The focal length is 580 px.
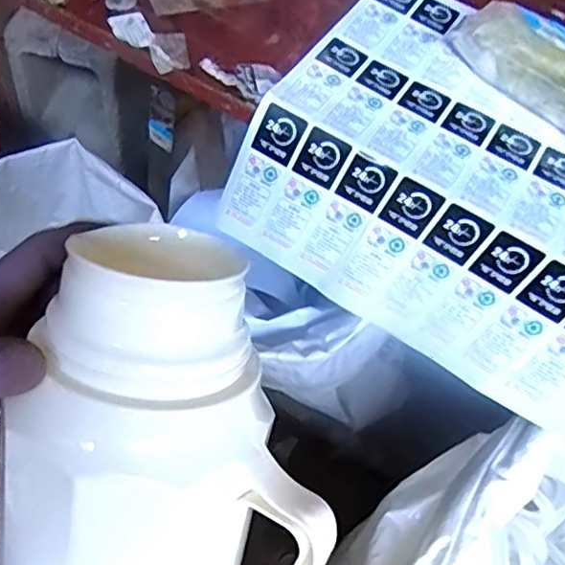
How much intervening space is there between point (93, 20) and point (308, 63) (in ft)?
0.464

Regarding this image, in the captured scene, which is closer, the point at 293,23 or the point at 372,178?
the point at 372,178

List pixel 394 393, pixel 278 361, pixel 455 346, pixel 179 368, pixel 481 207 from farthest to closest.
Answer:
pixel 394 393
pixel 278 361
pixel 455 346
pixel 481 207
pixel 179 368

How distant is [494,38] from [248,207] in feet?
0.575

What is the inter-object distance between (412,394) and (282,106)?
0.617 metres

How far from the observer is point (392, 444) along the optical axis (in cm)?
89.9

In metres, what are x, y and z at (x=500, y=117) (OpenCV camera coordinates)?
(0.127, -0.097, 0.403)

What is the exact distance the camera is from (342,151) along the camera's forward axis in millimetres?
364

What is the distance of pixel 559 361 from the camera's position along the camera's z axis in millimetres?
371

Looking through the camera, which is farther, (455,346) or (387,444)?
(387,444)

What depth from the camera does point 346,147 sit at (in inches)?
14.33

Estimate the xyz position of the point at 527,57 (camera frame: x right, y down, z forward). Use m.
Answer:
(0.138, -0.129, 0.399)

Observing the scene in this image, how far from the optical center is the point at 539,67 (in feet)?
1.285

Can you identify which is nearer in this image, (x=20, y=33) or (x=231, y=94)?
(x=231, y=94)

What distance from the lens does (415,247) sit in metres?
0.375

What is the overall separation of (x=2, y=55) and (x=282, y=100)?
535 mm

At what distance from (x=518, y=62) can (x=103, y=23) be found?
256mm

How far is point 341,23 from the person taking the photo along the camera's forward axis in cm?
41.8

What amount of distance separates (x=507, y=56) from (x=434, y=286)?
5.65 inches

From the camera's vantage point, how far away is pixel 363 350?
666mm

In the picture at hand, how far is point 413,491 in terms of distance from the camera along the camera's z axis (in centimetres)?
49.9

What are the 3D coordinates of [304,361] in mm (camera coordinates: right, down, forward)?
(19, 85, 609)

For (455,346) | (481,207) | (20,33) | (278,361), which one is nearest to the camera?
(481,207)
